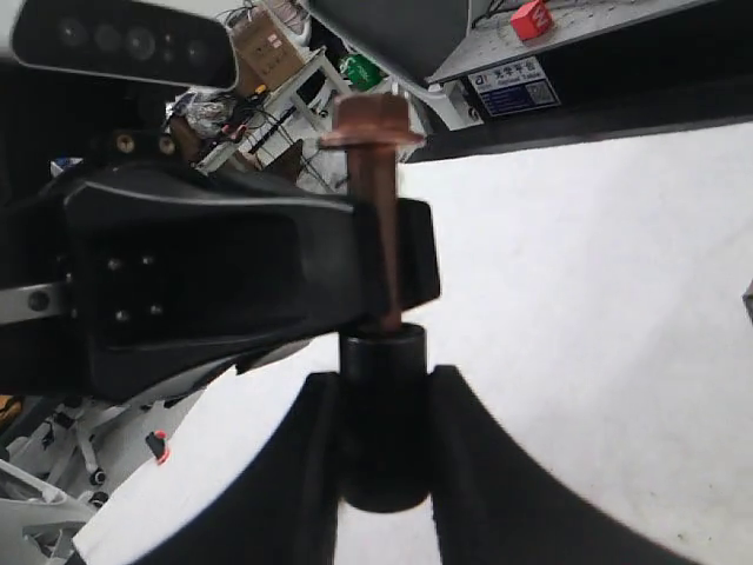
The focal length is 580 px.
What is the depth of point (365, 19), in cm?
134.5
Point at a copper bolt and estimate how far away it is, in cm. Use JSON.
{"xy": [372, 123], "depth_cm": 10.2}
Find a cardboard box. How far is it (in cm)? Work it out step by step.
Location: (262, 46)
Endpoints: (247, 64), (284, 35)
Size in pixels = √((284 - 247)² + (64 - 35)²) = 47 px
Real size ≈ 22.6 cm
Distance = focal length × real size / size in pixels = 580 × 22.6 / 47 = 278.9 cm
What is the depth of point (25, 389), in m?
0.147
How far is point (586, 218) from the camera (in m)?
0.493
